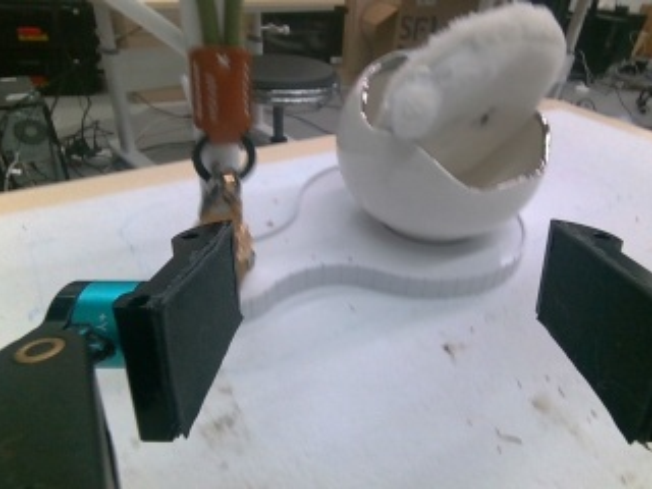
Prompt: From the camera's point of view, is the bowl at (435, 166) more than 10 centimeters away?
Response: Yes.

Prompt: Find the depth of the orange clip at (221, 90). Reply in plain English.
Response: It's about 18.3 centimeters away.

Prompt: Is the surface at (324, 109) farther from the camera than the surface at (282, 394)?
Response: Yes.

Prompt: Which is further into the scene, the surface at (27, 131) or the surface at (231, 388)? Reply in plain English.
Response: I'd go with the surface at (27, 131).

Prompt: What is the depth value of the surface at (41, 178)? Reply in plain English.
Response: The surface at (41, 178) sits about 140.6 centimeters away.

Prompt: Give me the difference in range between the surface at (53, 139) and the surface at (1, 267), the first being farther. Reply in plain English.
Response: By about 112.4 centimeters.

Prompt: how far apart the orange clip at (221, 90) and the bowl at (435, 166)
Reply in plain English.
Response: About 11.4 centimeters, straight-line.

